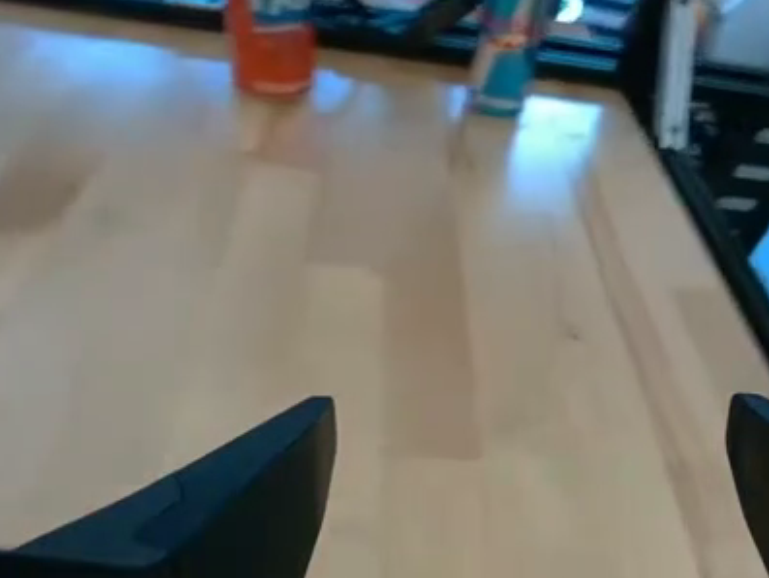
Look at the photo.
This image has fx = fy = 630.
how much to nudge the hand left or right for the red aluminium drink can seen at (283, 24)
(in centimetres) From here, 14.1 centimetres to the left.
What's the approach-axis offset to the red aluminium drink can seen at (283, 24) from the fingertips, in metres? Around 0.407 metres forward.
